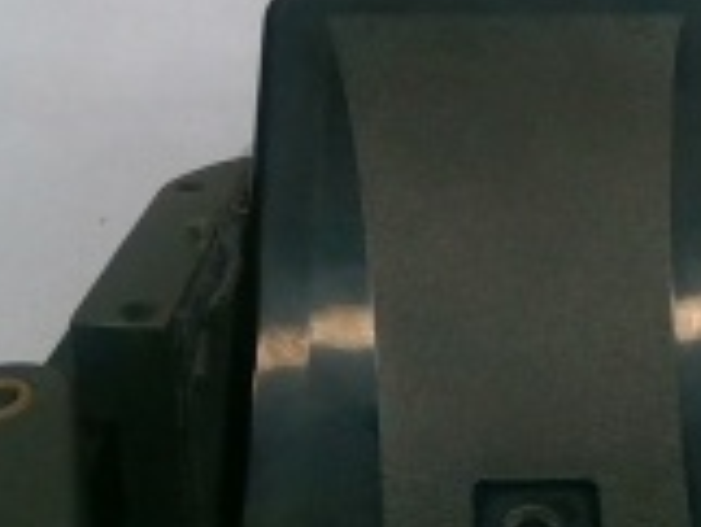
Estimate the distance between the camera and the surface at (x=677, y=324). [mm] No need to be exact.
78 mm
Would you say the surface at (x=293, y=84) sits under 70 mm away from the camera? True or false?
False
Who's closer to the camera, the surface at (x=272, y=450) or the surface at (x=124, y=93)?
The surface at (x=272, y=450)
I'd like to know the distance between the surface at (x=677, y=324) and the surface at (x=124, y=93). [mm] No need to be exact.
156 mm
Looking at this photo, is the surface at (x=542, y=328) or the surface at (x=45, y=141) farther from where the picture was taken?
The surface at (x=45, y=141)
